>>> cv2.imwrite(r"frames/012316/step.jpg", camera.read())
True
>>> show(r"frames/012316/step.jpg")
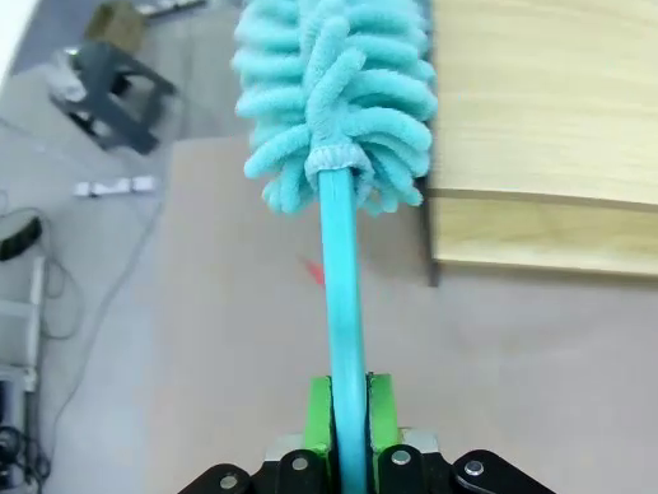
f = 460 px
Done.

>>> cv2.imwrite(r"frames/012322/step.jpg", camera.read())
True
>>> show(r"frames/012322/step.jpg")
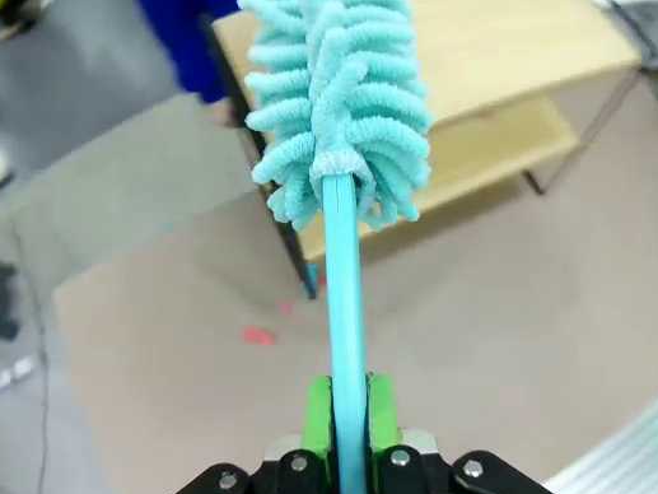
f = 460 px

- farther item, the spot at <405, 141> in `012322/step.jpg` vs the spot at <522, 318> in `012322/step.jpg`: The spot at <522, 318> in `012322/step.jpg`
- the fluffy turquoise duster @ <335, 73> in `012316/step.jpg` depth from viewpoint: 0.127 meters
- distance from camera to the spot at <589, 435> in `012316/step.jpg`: 0.462 meters
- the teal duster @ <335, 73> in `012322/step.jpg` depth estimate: 0.131 meters
